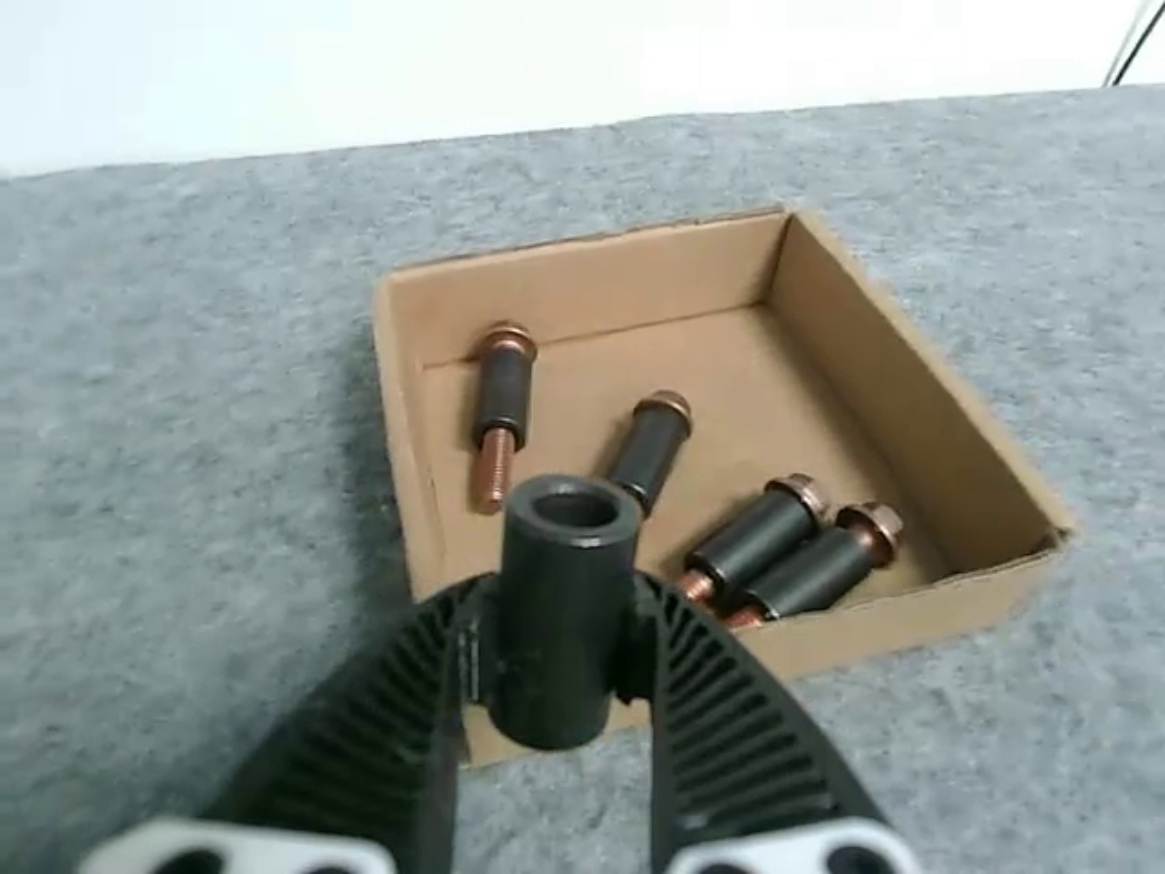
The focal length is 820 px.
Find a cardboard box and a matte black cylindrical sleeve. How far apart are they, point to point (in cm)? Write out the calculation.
Cardboard box: at (747, 314), depth ≈ 31.3 cm
Matte black cylindrical sleeve: at (565, 645), depth ≈ 11.2 cm
Gap in the image plane ≈ 9.7 cm
Depth gap = 31.3 - 11.2 = 20.1 cm
Straight-line distance = sqrt(gap in the image plane^2 + depth gap^2) = sqrt(9.7^2 + 20.1^2) = 22.3 cm
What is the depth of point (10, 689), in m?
0.209
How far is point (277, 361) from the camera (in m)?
0.298
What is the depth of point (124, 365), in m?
0.296
